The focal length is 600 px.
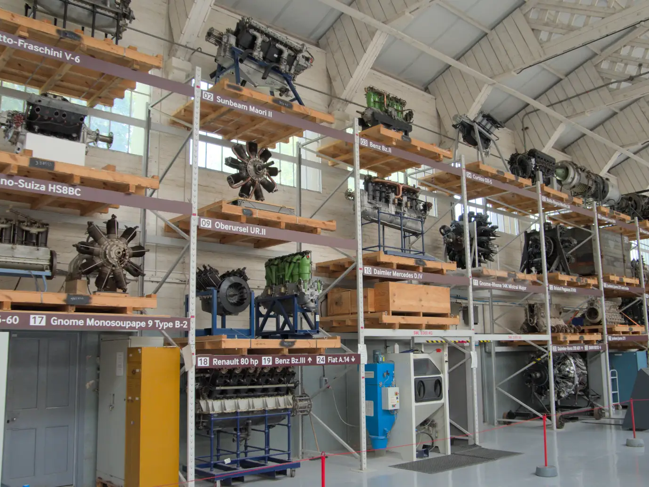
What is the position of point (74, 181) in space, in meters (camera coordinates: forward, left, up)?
(7.51, 3.11, 0.77)

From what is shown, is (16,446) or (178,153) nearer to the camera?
(16,446)

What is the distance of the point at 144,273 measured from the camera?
9196 mm

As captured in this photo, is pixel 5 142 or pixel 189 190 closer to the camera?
pixel 5 142

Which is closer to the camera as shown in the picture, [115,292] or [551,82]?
[115,292]

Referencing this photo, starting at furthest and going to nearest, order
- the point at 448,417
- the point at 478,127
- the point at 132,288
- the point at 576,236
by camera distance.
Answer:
1. the point at 576,236
2. the point at 478,127
3. the point at 448,417
4. the point at 132,288

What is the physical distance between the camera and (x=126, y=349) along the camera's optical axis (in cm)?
822

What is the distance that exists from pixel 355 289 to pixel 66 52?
23.2 feet

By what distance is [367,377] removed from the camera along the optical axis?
10.8 meters

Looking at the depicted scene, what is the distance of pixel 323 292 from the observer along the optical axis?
421 inches

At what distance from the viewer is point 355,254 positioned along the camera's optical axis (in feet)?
37.7

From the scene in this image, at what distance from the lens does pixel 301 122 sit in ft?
32.5

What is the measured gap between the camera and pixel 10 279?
8394mm

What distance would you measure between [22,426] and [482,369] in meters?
10.8

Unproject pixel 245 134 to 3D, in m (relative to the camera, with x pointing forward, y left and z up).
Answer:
(10.82, 1.43, 1.95)

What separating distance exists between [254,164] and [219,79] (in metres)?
1.83

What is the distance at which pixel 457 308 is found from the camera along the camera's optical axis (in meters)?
14.8

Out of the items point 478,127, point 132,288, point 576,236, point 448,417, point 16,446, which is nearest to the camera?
point 16,446

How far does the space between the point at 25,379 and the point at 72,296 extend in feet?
6.64

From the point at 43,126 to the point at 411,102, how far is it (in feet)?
31.7

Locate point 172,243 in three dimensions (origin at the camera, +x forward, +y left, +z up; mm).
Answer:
(10084, 2537, -4)

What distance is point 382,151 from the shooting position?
446 inches

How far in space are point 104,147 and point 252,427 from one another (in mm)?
5213
